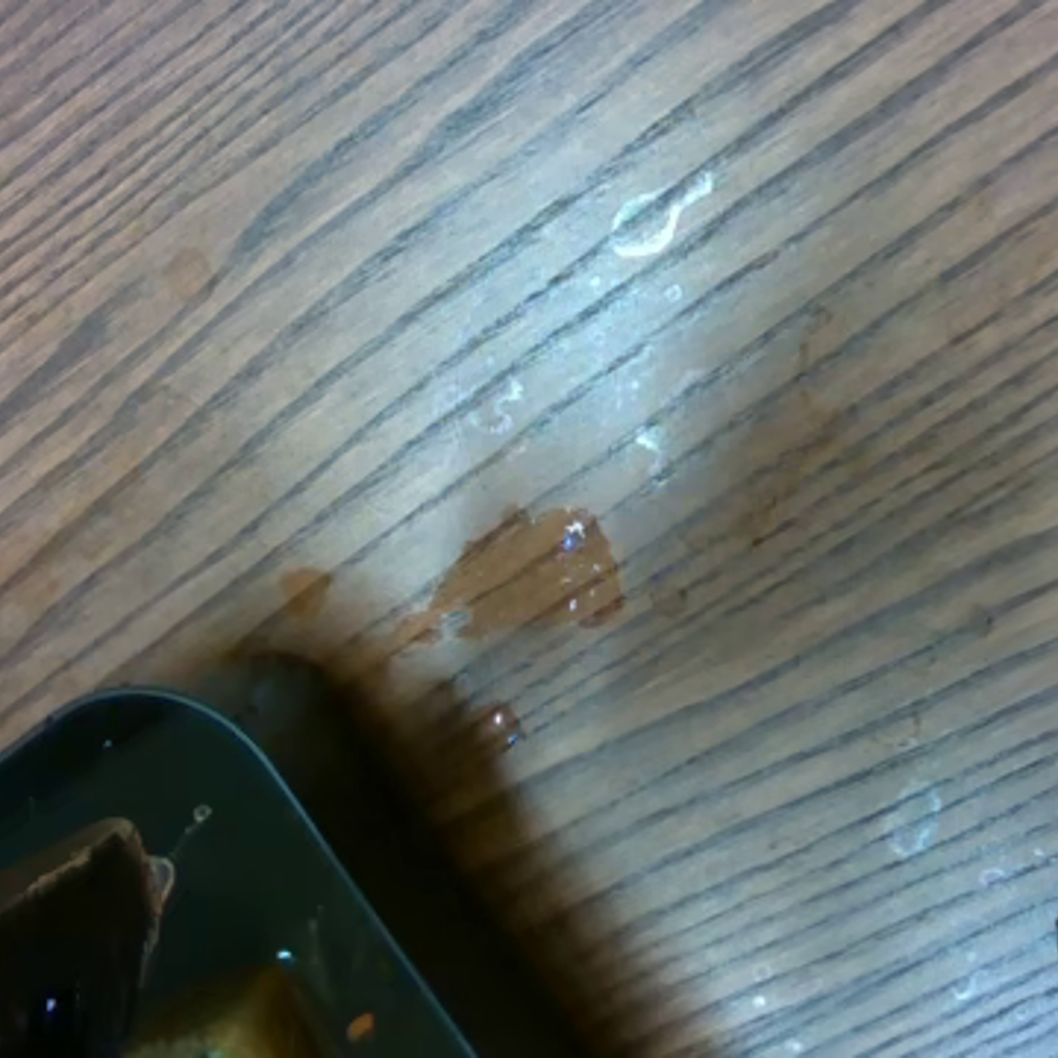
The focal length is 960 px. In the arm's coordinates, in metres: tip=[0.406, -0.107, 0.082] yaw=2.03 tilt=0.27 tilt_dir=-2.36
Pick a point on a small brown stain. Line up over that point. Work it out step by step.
Small brown stain: at (530, 577)
Going straight down, the gripper lands at: (644, 627)
Error right in the image: about -0.022 m
Error up in the image: about 0.010 m
Image right, in the arm's axes = (cos(yaw), sin(yaw)) = (cos(2.03), sin(2.03)) = (-0.443, 0.896)
Image up, in the arm's axes = (-sin(yaw), cos(yaw)) = (-0.896, -0.443)
Move = error right * image right + error up * image up = -0.022 * (-0.443, 0.896) + 0.010 * (-0.896, -0.443) = (0.001, -0.024) m
Goal = tip + move = (0.406, -0.107) + (0.001, -0.024) = (0.407, -0.131) m
Length of the move = sqrt(0.001^2 + (-0.024)^2) = 0.024 m
Lined up before the move (within 0.02 m)? 0.024 >= 0.02, so no
